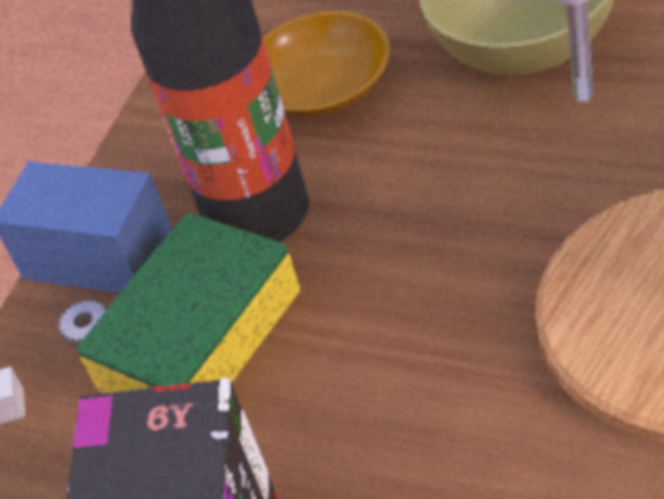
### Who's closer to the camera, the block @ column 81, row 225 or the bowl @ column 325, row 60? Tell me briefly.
The block, I think.

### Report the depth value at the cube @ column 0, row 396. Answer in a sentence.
That's 68.5 cm.

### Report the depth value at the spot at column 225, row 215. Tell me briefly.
72.8 cm or so.

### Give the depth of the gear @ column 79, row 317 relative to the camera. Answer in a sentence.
Its depth is about 73.1 cm.

